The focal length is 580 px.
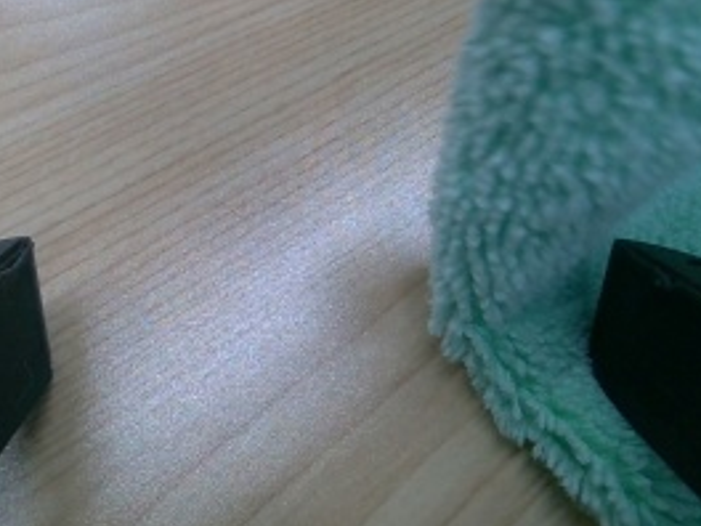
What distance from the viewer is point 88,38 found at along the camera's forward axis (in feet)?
0.393

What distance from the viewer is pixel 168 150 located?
11.1 cm

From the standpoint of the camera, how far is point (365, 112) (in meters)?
0.121

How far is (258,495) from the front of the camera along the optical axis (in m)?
0.087

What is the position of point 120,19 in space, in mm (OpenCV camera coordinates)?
(-51, -54, 123)

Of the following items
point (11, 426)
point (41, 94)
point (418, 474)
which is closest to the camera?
point (11, 426)

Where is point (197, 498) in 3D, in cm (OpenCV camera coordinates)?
(-2.4, 3.6, 8.6)

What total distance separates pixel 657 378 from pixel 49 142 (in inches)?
4.34

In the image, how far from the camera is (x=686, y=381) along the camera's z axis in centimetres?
7.5

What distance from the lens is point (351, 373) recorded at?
0.320 ft

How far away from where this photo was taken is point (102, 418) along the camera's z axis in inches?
3.49

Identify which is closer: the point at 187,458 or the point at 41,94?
the point at 187,458

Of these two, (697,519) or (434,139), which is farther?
(434,139)

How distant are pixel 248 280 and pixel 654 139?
0.065m

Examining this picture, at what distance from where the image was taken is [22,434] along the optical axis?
8.6 centimetres

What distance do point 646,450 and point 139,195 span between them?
92 millimetres

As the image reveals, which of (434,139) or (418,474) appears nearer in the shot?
(418,474)

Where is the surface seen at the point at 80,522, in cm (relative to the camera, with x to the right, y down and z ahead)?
(-4.1, 3.9, 8.2)

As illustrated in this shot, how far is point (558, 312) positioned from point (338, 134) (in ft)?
0.177

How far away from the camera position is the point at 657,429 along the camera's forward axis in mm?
79

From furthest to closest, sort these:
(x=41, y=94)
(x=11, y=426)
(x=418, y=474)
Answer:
(x=41, y=94)
(x=418, y=474)
(x=11, y=426)

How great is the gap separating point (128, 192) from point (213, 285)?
2.6cm

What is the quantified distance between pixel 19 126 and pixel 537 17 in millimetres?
96
